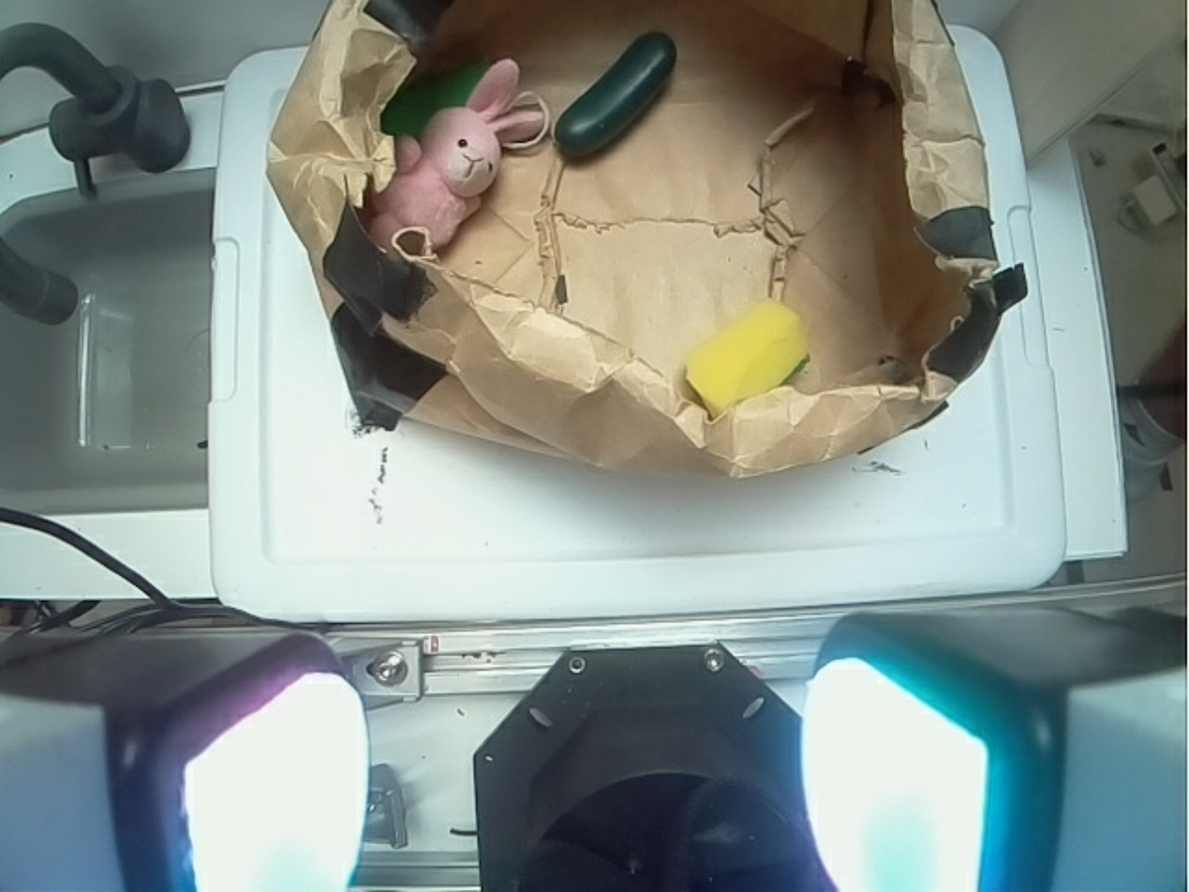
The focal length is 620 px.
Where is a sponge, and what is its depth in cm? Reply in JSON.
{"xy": [747, 354], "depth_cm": 25.8}
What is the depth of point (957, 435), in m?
0.279
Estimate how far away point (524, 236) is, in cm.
29.6
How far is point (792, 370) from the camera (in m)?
0.267
